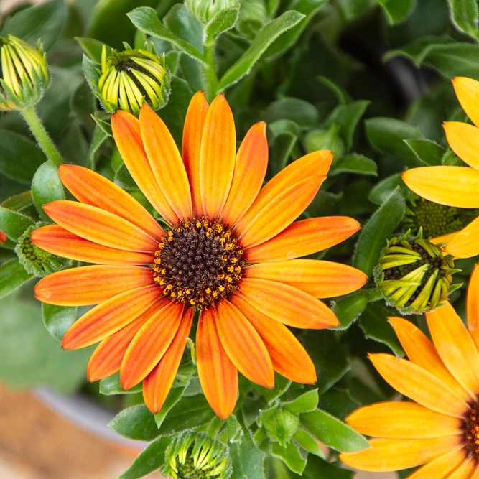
Could you work out the distance between the green leaf at (378, 232) and the spot at (276, 271) (millimetres)? Roughly is fine.
=> About 23 mm.
200 mm: is the bud with green bracts at (415, 274) farther than that from the camera?
=> No.
Check: the fuzzy green stem at (42, 135) nearer than 350 mm to camera?
=> Yes.
Are the camera and the flower disc florets at (199, 263) separated by more than 100 mm?
=> Yes.
What's the camera's distance to the orange petal at (217, 157) (millimetres)? Roughly is fine.
=> About 170 mm.
What is the depth value of the green leaf at (378, 232) (millimetres)? Roughly is fine.
=> About 178 mm.
Looking at this photo, is the spot at (57, 118) or the spot at (108, 350) farther from where the picture was taken?
=> The spot at (57, 118).
